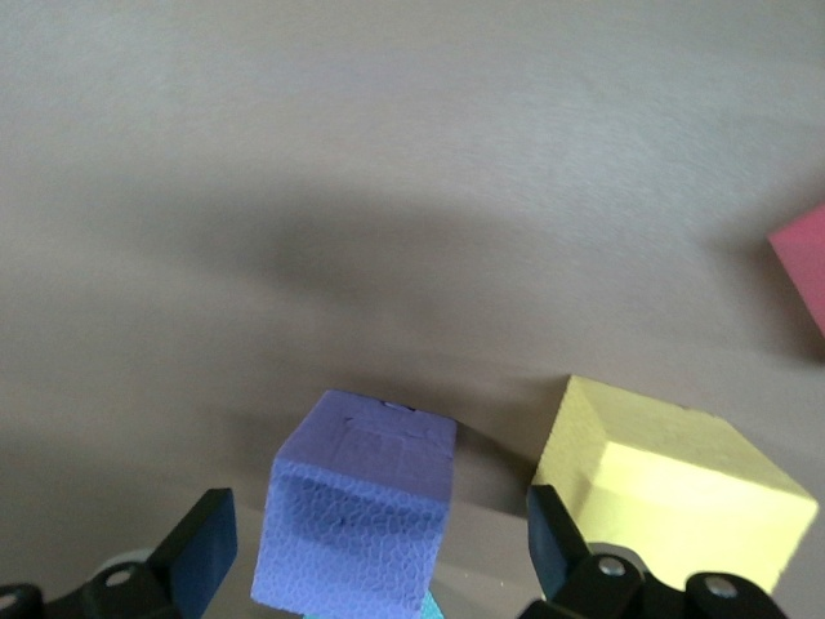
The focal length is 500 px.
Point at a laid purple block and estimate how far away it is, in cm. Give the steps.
Location: (356, 512)
Edge pixels: (269, 492), (443, 527)
Span in pixels = √((443 - 269)² + (527 - 492)²) = 177 px
Physical span ≈ 5.7 cm
Depth = focal length · physical span / span in pixels = 500 · 5.7 / 177 = 16.1 cm
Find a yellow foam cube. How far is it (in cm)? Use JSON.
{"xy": [658, 477], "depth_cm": 14.4}
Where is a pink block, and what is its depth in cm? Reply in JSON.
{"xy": [797, 244], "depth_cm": 17.1}
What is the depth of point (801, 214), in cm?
17.7
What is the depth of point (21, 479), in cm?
24.2
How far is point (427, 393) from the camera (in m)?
0.209
